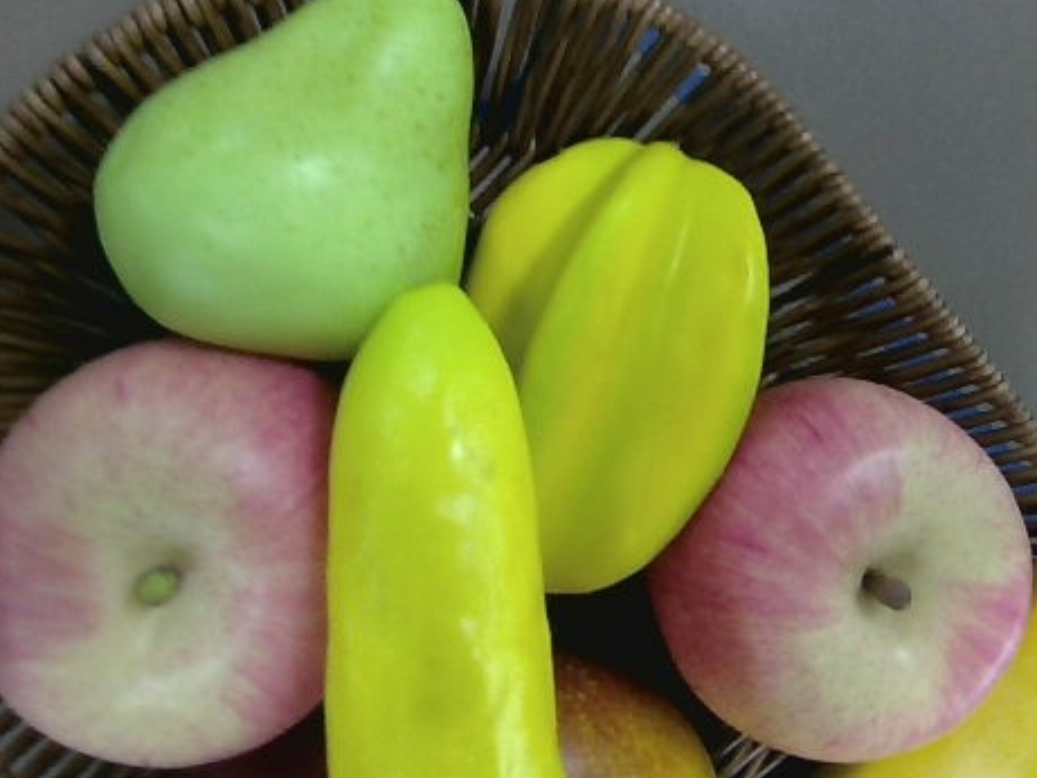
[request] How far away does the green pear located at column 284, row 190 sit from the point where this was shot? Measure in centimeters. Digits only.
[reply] 19.7
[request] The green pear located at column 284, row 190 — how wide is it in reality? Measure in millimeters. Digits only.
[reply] 80
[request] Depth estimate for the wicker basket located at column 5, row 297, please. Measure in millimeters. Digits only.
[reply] 230
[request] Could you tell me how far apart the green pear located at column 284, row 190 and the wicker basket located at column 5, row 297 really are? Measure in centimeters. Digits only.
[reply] 8.1
